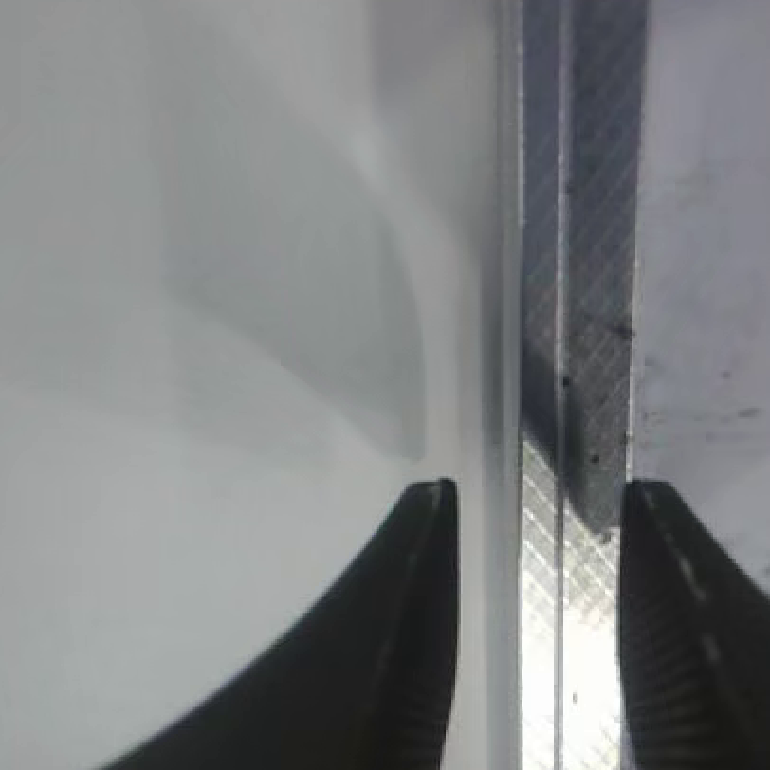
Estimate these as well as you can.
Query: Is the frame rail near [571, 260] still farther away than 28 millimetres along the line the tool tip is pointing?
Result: Nope
